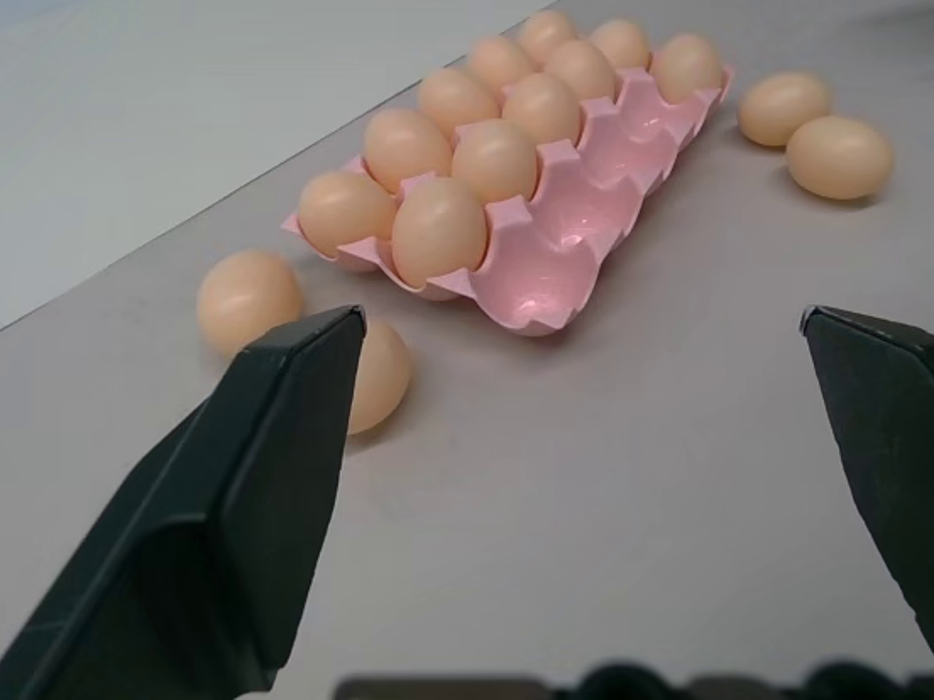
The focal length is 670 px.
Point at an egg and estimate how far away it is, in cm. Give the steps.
Location: (247, 295)
Edges: (198, 324), (292, 270)
Apparent span = sqrt((292 - 198)^2 + (324 - 270)^2) = 108 px
Actual span: about 4.1 cm
Depth = focal length * actual span / apparent span = 670 * 4.1 / 108 = 25.4 cm
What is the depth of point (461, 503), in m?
0.218
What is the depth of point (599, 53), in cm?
35.1
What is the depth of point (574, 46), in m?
0.350
